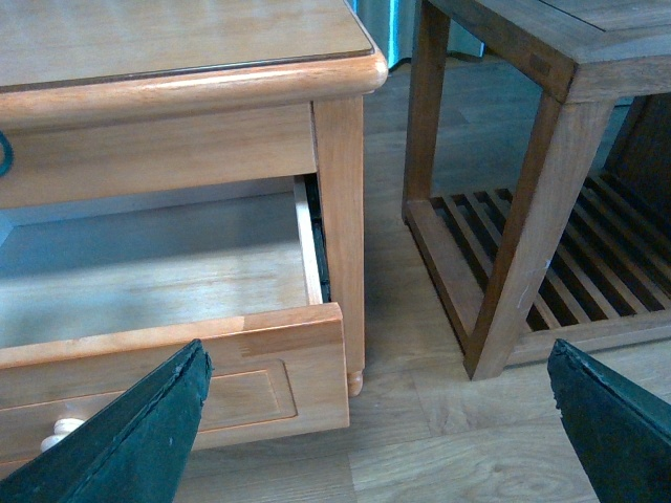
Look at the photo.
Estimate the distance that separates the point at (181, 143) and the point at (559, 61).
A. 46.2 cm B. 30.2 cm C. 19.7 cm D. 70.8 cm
B. 30.2 cm
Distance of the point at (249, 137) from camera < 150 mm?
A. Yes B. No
B. No
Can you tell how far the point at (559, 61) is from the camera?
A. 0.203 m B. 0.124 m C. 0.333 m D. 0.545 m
C. 0.333 m
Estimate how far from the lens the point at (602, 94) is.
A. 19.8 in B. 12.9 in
B. 12.9 in
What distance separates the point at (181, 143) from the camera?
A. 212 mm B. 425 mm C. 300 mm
C. 300 mm
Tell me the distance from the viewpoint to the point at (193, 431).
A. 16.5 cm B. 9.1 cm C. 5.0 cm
B. 9.1 cm
